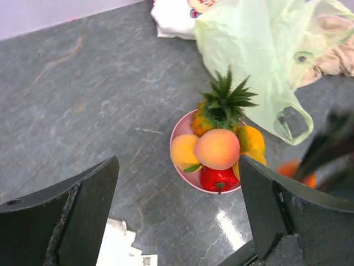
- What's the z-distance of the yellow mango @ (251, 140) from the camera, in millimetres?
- 444 mm from the camera.
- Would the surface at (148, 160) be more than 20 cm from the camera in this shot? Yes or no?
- yes
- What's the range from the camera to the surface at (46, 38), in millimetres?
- 560 mm from the camera.
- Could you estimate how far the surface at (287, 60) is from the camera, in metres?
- Depth: 0.546 m.
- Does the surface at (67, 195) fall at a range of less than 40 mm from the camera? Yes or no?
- no
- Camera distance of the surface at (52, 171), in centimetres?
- About 44.3 cm.
